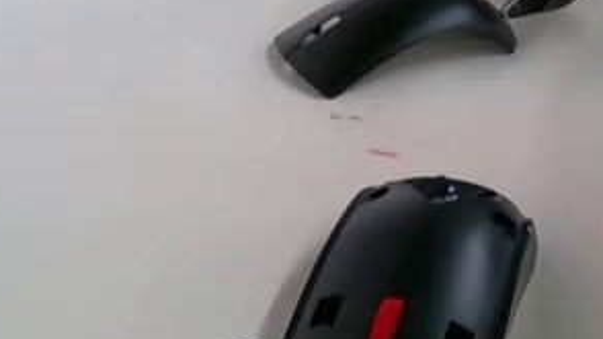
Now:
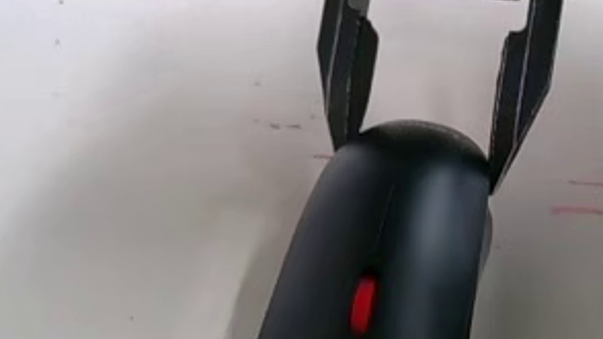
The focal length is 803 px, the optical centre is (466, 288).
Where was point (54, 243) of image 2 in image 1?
[103, 223]
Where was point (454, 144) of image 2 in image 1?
moved
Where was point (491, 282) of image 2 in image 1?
[532, 304]
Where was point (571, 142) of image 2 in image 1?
out of view
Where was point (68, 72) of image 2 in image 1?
[145, 48]
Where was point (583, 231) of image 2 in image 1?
out of view
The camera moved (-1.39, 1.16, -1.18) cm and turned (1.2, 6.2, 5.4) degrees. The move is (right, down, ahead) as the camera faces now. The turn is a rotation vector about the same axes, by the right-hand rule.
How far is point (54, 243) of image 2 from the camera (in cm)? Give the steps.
Match in image 1: (103, 223)
Lens distortion: too large to triangulate
Depth ~ 26.1 cm
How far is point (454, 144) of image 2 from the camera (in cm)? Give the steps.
Match in image 1: it moved, so can't triangulate
Depth ~ 26.3 cm
